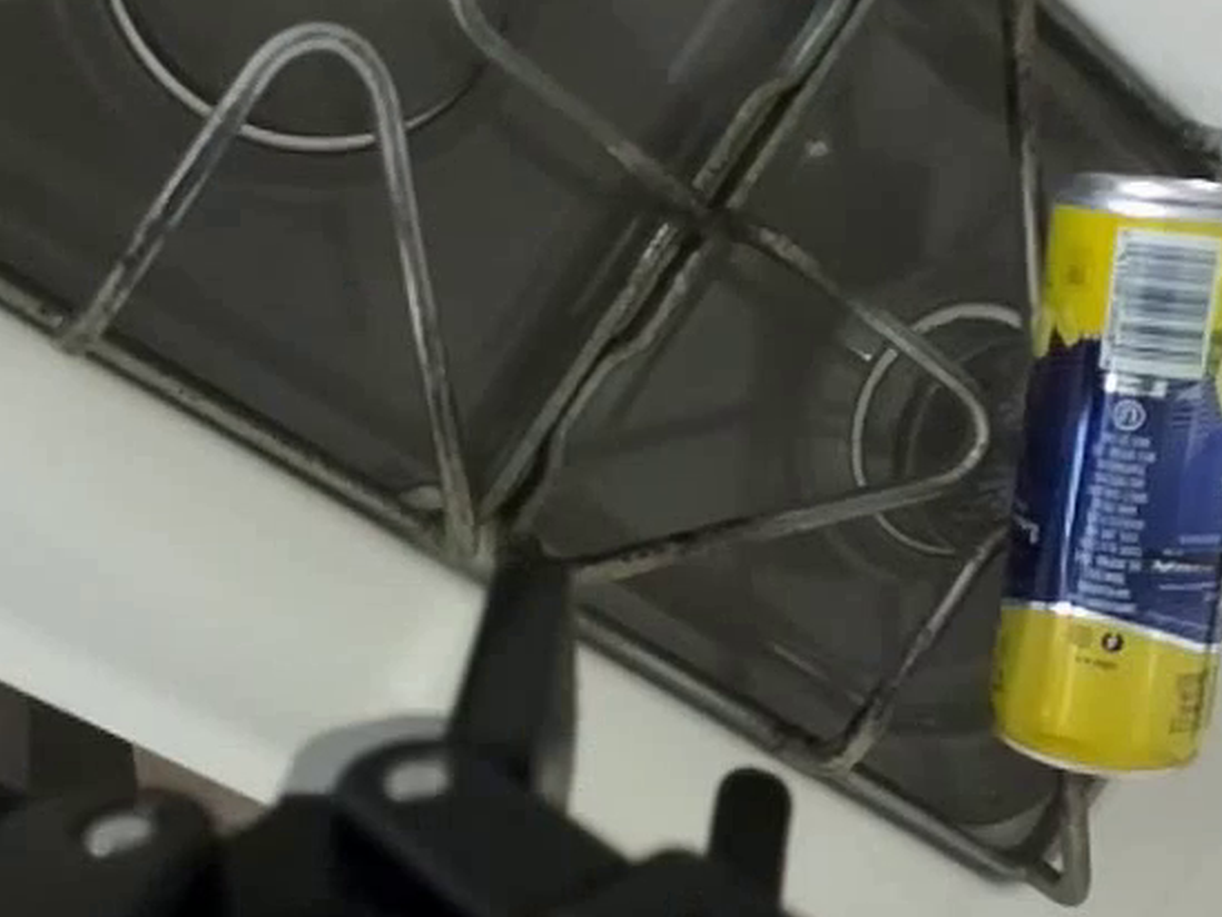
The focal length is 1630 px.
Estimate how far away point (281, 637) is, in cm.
40.4
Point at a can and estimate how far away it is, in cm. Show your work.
Pixel: (1163, 283)
Edges: (1088, 770), (1177, 180)
Apparent size = √((1177 − 1088)² + (770 − 180)²) = 597 px
Real size ≈ 14.5 cm
Depth = focal length × real size / apparent size = 1630 × 14.5 / 597 = 39.6 cm
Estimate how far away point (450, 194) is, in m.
0.41
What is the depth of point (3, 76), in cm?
35.7
